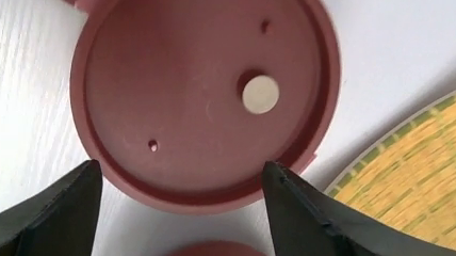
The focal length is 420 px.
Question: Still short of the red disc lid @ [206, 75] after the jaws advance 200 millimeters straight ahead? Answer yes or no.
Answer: no

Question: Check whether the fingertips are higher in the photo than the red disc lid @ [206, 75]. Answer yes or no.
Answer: no

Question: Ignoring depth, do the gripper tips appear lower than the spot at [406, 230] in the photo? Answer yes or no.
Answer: no

